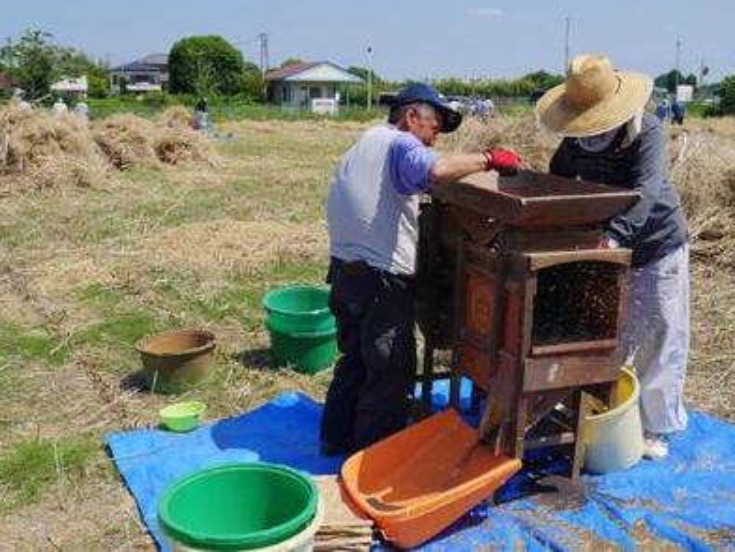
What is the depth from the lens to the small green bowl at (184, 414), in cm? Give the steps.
Opposite edges: (158, 414), (205, 409)
Physical size parallel to the image plane ≈ 24.7 cm
Size in pixels = √((205 - 158)² + (414 - 409)²) = 47 px
Focal length ≈ 790 px
Distance from the camera = focal length · physical size / size in pixels = 790 · 24.7 / 47 = 415.2 cm
